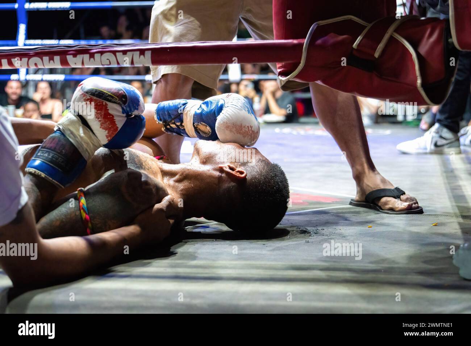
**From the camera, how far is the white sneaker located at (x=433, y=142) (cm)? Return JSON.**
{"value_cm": 342.9}

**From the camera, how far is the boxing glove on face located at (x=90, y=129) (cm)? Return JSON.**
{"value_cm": 170.0}

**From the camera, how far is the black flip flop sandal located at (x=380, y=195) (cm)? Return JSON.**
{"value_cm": 213.0}

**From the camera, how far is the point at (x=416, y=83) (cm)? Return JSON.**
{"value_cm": 167.4}

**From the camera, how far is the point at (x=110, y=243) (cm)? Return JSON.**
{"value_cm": 162.1}

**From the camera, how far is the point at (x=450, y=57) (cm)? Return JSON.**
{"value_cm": 166.1}

